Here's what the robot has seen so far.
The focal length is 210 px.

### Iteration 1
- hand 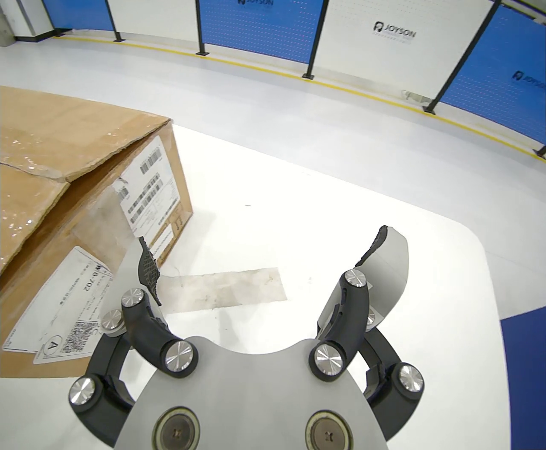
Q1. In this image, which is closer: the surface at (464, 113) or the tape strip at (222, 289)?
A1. The tape strip at (222, 289).

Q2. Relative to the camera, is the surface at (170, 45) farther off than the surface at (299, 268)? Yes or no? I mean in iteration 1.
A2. Yes.

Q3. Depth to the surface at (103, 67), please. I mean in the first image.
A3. 2.20 meters.


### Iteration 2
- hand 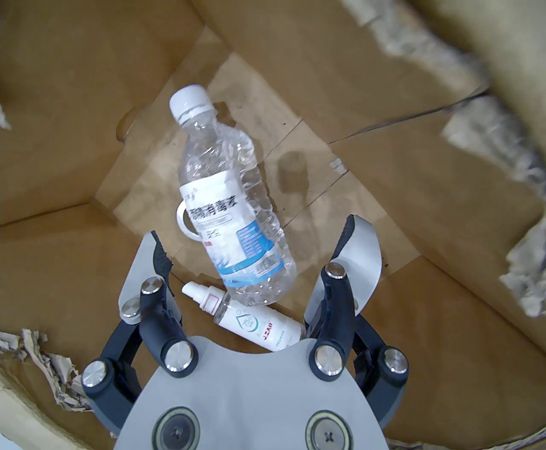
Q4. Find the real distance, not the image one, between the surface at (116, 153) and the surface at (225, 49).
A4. 0.15 meters.

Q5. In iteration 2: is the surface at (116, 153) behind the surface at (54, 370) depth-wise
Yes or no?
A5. Yes.

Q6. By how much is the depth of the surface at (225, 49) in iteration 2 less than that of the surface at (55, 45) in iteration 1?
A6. 2.42 meters.

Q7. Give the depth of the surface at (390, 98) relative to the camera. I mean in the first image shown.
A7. 2.33 meters.

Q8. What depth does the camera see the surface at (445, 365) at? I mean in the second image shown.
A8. 0.11 meters.

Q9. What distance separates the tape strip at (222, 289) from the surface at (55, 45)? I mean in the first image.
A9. 4.54 meters.

